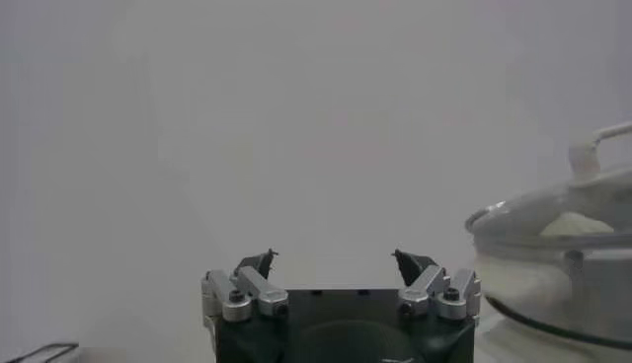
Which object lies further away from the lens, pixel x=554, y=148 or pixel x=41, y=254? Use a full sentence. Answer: As for pixel x=554, y=148 and pixel x=41, y=254, the farther away is pixel x=554, y=148.
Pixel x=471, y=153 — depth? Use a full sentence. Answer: As far as I can tell, pixel x=471, y=153 is 57.9 cm from the camera.
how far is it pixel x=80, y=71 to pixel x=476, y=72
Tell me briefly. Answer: The estimated distance from pixel x=476, y=72 to pixel x=80, y=71 is 64.5 cm.
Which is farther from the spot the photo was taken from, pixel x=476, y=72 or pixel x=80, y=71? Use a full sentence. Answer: Comparing pixel x=476, y=72 with pixel x=80, y=71, the object at greater depth is pixel x=476, y=72.
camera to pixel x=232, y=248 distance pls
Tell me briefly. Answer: The depth of pixel x=232, y=248 is 53.2 cm.
